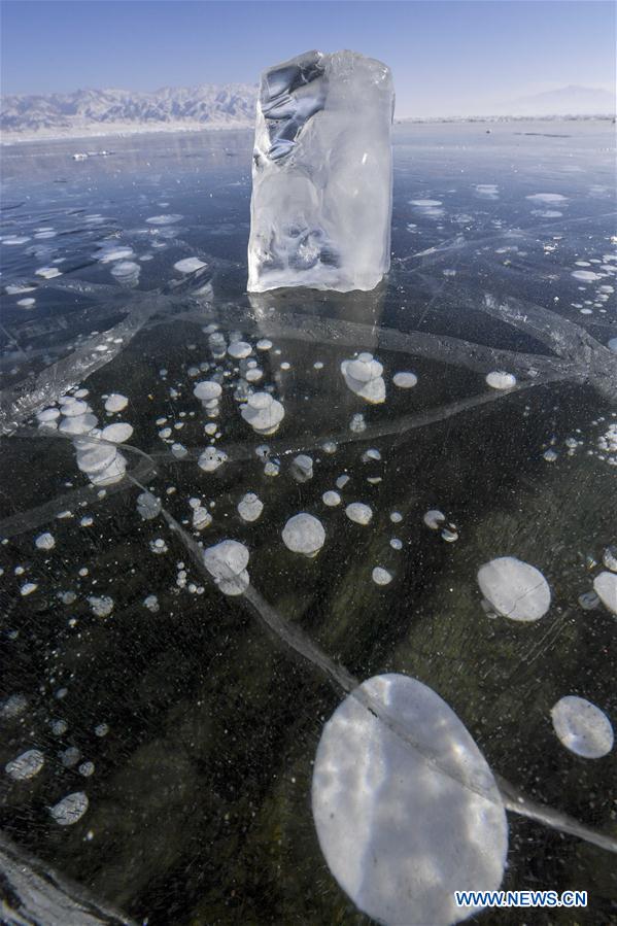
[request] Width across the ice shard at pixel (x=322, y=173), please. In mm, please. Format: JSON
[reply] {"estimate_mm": 331}
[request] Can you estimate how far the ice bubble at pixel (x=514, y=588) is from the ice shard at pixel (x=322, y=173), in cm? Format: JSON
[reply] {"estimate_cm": 103.7}
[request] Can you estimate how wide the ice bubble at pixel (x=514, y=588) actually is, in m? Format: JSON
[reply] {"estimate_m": 0.094}
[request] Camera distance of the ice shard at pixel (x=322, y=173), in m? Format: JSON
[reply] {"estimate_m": 1.133}
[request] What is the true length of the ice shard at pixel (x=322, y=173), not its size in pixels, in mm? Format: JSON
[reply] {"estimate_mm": 565}
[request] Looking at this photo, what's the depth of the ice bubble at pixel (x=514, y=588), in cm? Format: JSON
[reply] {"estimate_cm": 55.8}
